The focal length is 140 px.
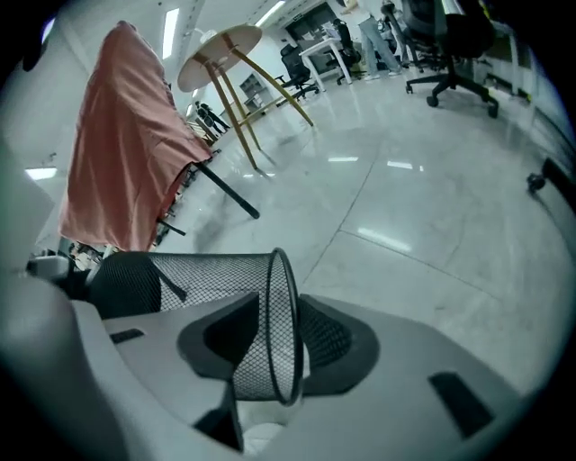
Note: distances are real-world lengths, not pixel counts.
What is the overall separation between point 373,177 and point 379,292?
0.307m

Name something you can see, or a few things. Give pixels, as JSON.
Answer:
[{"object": "pink cloth", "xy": [127, 163]}, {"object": "round wooden table", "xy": [220, 40]}]

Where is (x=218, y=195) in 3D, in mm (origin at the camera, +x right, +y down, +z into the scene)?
(-486, -267, 969)

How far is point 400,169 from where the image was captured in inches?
11.57

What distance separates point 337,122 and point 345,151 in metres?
0.398

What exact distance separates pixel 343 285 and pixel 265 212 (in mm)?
377

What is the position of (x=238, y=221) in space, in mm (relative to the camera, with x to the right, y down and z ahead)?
(-190, -39, 586)

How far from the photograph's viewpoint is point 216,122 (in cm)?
360.2

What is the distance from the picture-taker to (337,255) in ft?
0.940

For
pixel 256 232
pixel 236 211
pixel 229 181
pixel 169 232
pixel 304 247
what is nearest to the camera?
pixel 304 247

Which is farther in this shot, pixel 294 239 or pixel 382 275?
pixel 294 239

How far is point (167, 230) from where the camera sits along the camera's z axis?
1.348 m

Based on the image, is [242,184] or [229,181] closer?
[242,184]

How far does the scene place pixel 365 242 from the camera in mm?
265

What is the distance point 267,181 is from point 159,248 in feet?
4.867

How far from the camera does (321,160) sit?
51.1cm

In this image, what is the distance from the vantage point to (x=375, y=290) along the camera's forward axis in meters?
0.209

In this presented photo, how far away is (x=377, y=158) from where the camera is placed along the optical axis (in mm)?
358
